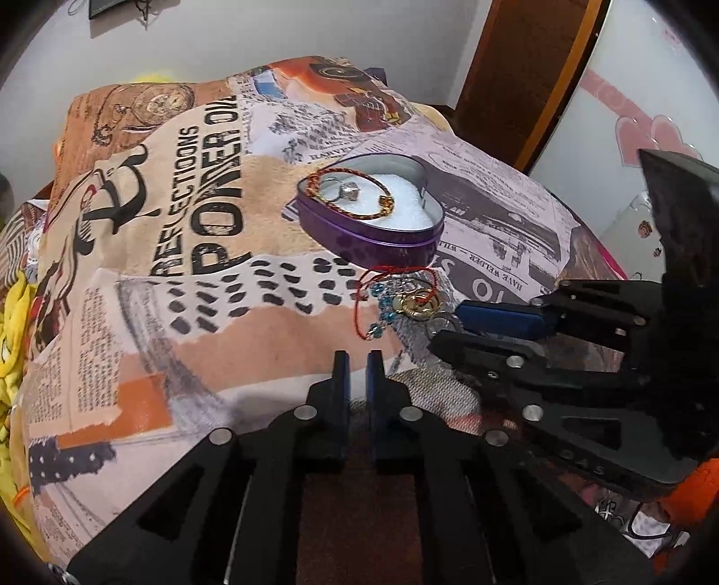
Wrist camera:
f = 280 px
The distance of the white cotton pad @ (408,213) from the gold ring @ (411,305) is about 6.2 cm.
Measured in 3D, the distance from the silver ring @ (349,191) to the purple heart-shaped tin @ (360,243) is 4.4 cm.
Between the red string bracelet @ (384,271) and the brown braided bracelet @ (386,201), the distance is 5.1 cm.
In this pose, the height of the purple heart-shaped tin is 1.8 cm.
